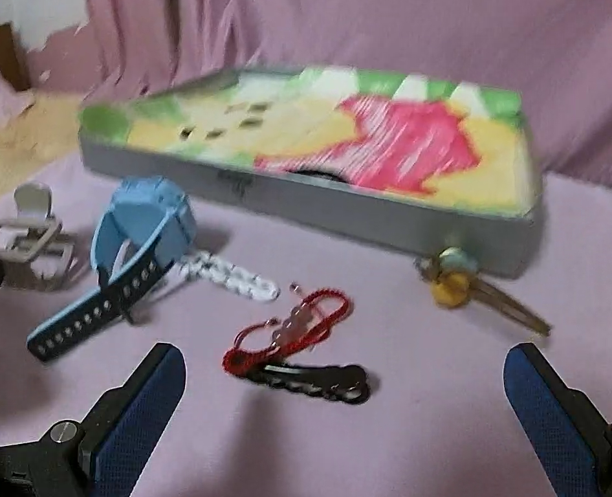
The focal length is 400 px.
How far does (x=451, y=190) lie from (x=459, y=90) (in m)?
0.170

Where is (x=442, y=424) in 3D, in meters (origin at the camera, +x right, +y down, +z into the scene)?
(0.050, 0.067, 0.133)

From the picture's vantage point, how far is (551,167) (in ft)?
2.889

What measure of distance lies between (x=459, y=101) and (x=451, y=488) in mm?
355

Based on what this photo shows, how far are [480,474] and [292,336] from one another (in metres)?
0.095

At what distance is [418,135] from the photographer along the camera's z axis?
1.117 ft

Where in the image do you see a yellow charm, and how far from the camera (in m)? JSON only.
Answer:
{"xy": [451, 287], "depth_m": 0.176}

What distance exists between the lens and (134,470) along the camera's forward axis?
0.251 feet

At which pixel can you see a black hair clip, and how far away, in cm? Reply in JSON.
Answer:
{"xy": [314, 378], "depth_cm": 14.7}

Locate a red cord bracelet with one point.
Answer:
(292, 332)

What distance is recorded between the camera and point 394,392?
147mm

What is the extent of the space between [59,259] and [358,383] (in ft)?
0.631

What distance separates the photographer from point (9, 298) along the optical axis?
0.610 ft

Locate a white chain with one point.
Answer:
(227, 277)

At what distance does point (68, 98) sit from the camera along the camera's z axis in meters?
1.710

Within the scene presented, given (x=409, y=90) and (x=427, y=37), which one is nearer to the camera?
(x=409, y=90)

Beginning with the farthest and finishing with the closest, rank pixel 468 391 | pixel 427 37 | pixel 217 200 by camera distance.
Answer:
1. pixel 427 37
2. pixel 217 200
3. pixel 468 391

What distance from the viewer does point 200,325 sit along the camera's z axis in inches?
6.94

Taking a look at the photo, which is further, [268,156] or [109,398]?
[268,156]

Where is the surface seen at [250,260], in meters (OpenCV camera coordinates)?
(-0.030, 0.006, 0.213)

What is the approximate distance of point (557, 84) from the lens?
0.784m
